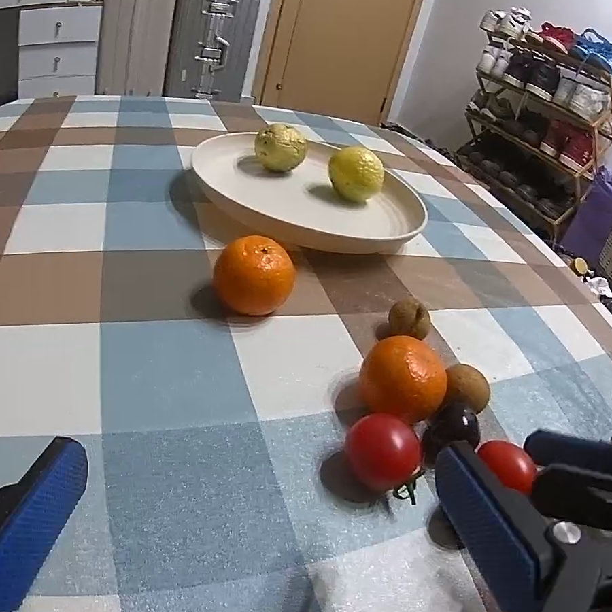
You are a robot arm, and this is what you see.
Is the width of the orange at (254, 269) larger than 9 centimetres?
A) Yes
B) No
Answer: B)
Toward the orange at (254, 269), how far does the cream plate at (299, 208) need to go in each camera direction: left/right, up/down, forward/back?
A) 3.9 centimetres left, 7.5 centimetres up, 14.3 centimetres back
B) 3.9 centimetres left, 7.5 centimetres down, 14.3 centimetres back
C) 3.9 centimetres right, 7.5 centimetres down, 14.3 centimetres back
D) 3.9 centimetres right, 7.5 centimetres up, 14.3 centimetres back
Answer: B)
